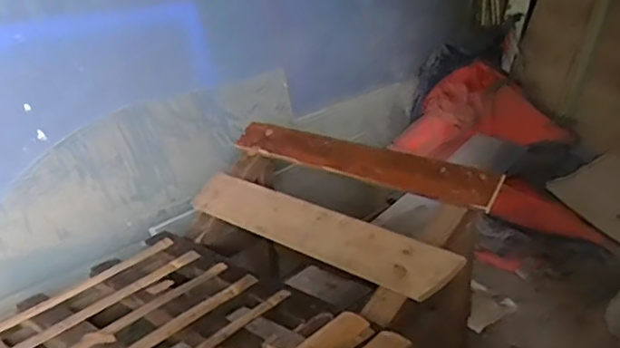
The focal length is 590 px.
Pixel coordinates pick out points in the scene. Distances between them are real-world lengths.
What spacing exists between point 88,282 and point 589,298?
127.8 centimetres

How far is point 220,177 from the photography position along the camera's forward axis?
133.0cm

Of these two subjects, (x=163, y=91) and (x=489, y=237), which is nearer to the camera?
(x=163, y=91)

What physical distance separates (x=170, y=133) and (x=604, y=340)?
1.226 metres

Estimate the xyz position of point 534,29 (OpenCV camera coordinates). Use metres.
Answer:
(0.794, -0.512, 2.094)

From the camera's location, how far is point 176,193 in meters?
1.633

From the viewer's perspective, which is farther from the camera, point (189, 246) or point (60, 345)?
point (189, 246)

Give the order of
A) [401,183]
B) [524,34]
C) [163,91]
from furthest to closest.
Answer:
[524,34]
[163,91]
[401,183]

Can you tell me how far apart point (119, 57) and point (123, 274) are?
60.5 centimetres

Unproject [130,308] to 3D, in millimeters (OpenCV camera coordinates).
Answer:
(-332, 248, 1090)

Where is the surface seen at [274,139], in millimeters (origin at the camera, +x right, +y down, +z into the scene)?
(-83, -81, 1366)

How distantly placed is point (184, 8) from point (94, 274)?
2.523 feet

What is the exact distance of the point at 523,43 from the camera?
7.158 ft

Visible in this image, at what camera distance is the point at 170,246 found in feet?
4.055

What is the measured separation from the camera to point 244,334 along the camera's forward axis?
97.6cm

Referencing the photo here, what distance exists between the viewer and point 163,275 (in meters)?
1.157

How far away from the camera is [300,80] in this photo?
187.2 centimetres

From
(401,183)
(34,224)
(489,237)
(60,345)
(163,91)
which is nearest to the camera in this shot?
(60,345)

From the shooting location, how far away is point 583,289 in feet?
5.463

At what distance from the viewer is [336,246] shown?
110.0 centimetres

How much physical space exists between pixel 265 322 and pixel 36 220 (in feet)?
2.249

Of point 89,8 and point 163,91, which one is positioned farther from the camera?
point 163,91

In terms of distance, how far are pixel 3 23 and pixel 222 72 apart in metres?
0.603
